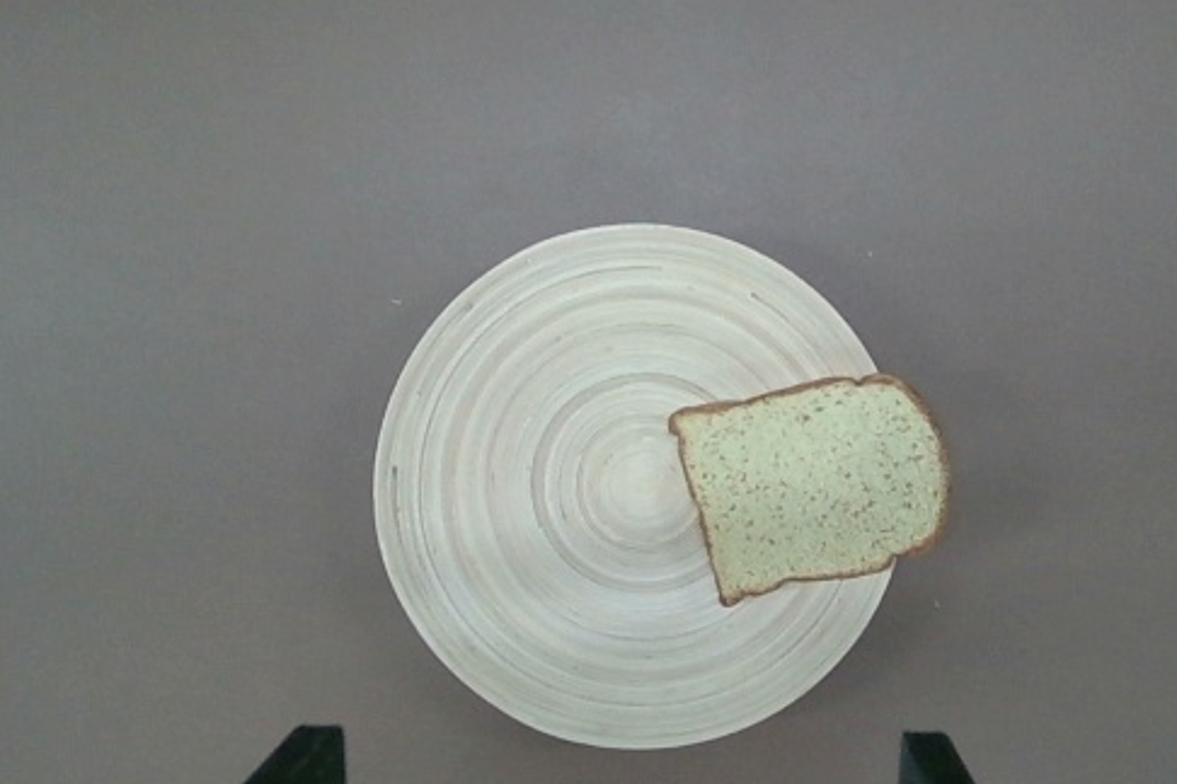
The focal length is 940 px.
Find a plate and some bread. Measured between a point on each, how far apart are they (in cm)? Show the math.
Plate: at (546, 506), depth ≈ 55.2 cm
Bread: at (822, 485), depth ≈ 51.3 cm
Offset across the image ≈ 15.7 cm
Depth offset = 55.2 − 51.3 = 3.9 cm
Distance = √(offset across the image² + depth offset²) = √(15.7² + 3.9²) = 16.2 cm
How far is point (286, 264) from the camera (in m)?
0.55
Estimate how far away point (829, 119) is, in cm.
54.2
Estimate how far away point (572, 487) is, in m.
0.55
